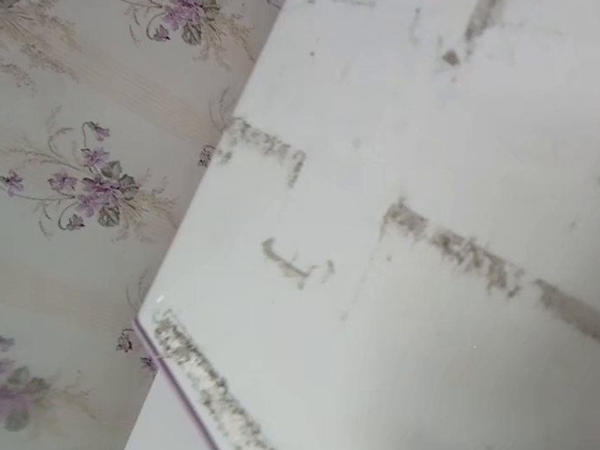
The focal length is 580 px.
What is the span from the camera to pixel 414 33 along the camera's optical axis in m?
0.17

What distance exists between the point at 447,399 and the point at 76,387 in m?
0.69

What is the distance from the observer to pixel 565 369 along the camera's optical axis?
9.8 cm

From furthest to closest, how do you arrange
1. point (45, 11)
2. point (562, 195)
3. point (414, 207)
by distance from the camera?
1. point (45, 11)
2. point (414, 207)
3. point (562, 195)

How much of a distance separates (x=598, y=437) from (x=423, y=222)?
0.06 meters

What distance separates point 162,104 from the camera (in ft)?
2.40

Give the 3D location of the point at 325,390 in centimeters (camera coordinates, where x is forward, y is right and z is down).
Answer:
(14.6, 0.7, 3.9)

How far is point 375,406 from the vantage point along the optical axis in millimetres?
130

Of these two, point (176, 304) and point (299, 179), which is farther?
point (176, 304)

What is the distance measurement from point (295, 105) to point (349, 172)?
0.04 metres

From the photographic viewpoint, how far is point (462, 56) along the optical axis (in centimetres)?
14.7

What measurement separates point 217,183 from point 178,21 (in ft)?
1.78

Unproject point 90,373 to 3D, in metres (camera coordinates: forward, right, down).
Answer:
(0.741, -0.232, 0.166)

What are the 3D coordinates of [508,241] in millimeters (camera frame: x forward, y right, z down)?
(117, 45, 3)

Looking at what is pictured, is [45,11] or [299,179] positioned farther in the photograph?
[45,11]

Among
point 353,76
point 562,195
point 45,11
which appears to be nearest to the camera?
point 562,195

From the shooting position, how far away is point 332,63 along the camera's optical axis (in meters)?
0.20

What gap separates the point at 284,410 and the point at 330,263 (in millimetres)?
39

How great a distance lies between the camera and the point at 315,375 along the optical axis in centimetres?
15.0

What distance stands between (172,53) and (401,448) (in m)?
0.67

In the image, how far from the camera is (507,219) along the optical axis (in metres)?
0.12

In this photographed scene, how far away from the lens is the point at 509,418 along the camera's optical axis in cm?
10.3

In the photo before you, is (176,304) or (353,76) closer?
(353,76)
